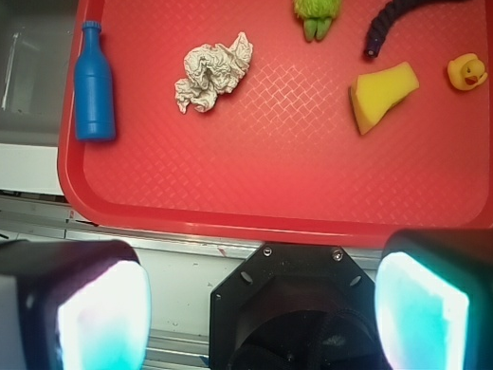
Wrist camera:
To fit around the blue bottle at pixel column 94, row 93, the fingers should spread 3.2 cm.
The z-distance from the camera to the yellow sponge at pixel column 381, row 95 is 26.2 cm.
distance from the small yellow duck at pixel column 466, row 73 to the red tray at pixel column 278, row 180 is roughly 19.3 cm
